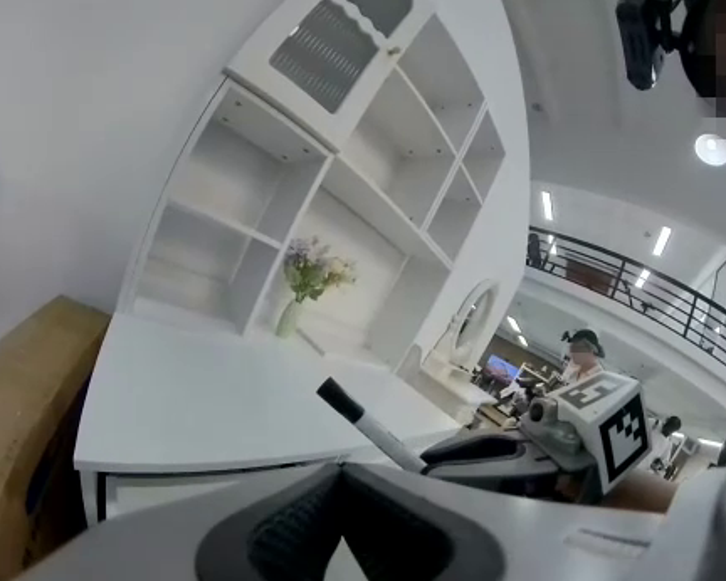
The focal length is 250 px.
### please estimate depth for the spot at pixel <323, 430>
about 15.2 inches

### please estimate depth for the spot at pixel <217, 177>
about 25.2 inches

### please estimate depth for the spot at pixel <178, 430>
about 8.8 inches

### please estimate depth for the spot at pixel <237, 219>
about 28.0 inches

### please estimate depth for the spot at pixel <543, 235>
about 195.1 inches

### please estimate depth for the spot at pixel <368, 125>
about 34.8 inches

